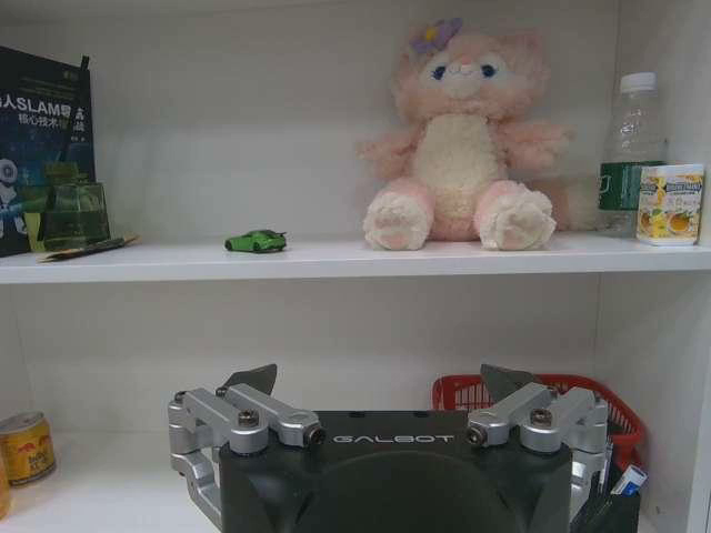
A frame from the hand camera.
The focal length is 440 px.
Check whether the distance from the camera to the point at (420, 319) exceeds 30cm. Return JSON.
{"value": true}
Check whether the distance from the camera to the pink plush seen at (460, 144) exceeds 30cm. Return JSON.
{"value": true}
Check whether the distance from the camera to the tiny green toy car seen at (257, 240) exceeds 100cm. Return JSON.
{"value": false}
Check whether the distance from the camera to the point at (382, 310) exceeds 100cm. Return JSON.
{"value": false}
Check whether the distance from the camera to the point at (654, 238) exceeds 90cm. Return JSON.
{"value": false}
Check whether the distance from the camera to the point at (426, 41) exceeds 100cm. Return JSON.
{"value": false}
